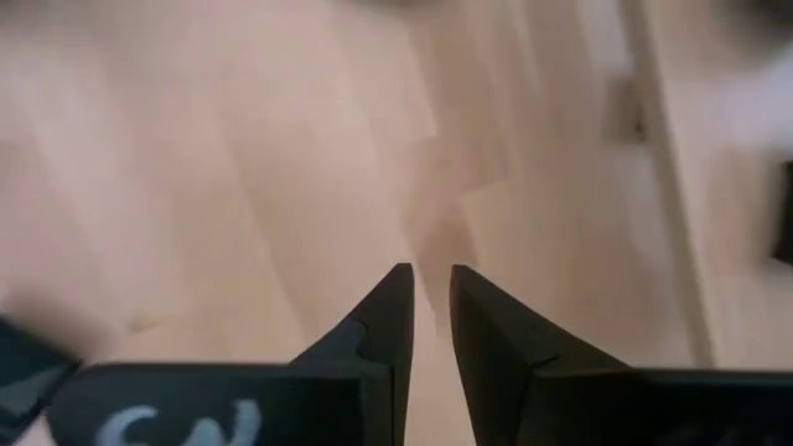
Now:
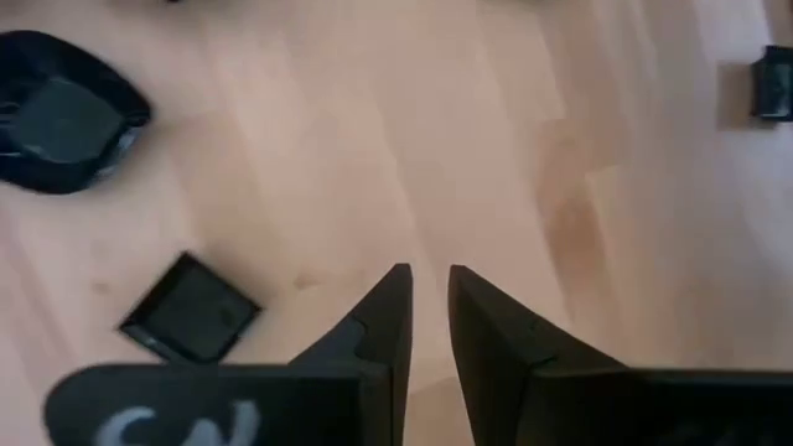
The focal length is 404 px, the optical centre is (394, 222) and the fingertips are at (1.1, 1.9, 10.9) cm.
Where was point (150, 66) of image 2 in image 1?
out of view
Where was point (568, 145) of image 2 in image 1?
[441, 165]
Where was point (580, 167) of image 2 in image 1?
[454, 187]
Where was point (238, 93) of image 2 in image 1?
[39, 114]
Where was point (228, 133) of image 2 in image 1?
[29, 162]
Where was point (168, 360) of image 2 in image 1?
out of view
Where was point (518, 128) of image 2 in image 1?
[384, 147]
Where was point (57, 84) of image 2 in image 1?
out of view
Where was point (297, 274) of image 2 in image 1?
[131, 317]
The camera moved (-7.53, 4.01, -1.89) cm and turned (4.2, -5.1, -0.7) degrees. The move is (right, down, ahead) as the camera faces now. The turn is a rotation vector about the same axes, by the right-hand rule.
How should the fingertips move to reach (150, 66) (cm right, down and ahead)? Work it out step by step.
Match in image 1: out of view, so can't triangulate
Estimated depth ≈ 25.4 cm
Right of the camera ≈ -15.5 cm
Down from the camera ≈ -9.9 cm
Offset = (right, down, depth) − fingertips = (-15.5, -9.9, 25.4) − (1.1, 1.9, 10.9) = (-16.6, -11.8, 14.5) cm
Between the fingers? no
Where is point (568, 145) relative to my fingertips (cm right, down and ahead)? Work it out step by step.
Match in image 1: (441, 165)
Lens distortion: small
Without the rotation = (441, 165) rotated by (-4.2, 5.1, 0.7) degrees = (478, 195)
Shift in x = 478 − 568 = -90 px
Pixels from centre = 478 − 394 = 84 px
Depth = (focal length × move right − pixels from centre × move ahead) / shift = (404 × (-7.53) − 84 × (-1.89)) / (-90) = (-3042.12 − (-158.76)) / (-90) = -2883.36 / (-90) = 32.0 cm
Right of the camera = (x − centre x) × depth / focal length = (568 − 394) × 32.0 / 404 = 13.8 cm
Down from the camera = (y − centre y) × depth / focal length = (145 − 222) × 32.0 / 404 = -6.1 cm
Offset = (right, down, depth) − fingertips = (13.8, -6.1, 32.0) − (1.1, 1.9, 10.9) = (12.7, -8.0, 21.1) cm
Between the fingers? no
